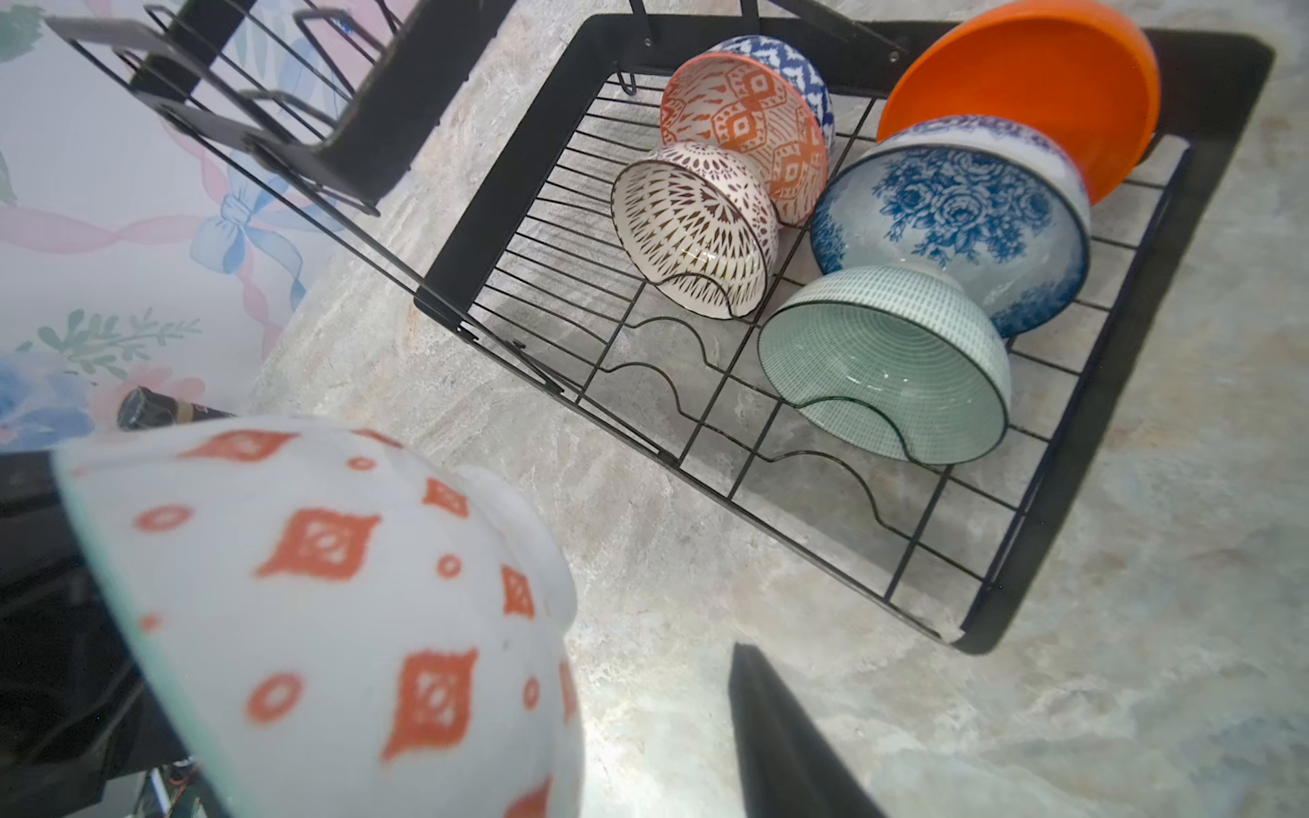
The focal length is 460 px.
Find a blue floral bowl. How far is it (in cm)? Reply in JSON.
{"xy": [965, 197], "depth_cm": 24.0}
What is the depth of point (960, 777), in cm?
21.7
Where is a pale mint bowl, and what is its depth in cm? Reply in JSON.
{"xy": [883, 353], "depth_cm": 25.7}
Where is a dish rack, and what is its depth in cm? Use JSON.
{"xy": [938, 540], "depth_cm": 24.7}
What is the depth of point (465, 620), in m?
0.06
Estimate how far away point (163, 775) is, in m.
0.41
